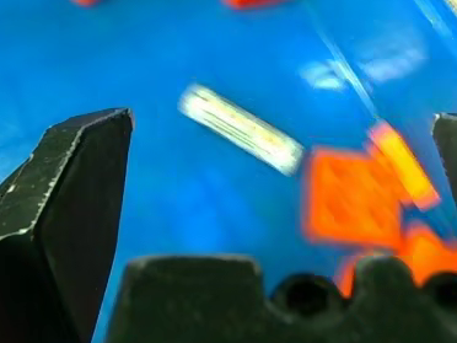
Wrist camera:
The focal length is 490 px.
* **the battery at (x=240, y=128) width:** 1.4 cm
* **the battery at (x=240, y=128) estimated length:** 5.4 cm
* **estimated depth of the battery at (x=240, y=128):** 18.7 cm
